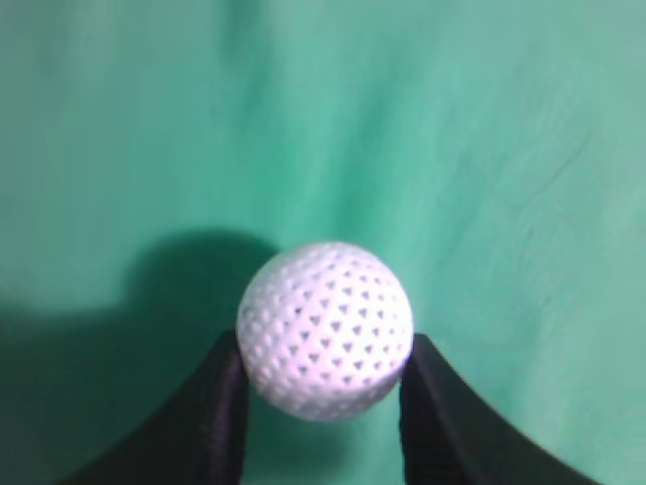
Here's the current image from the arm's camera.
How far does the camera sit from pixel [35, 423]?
16.0 centimetres
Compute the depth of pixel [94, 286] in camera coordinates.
16.0 centimetres
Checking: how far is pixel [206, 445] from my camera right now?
7.6 centimetres
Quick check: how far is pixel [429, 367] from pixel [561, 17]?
12.6 centimetres
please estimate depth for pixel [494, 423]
7.9 centimetres
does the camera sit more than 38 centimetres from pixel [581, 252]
No
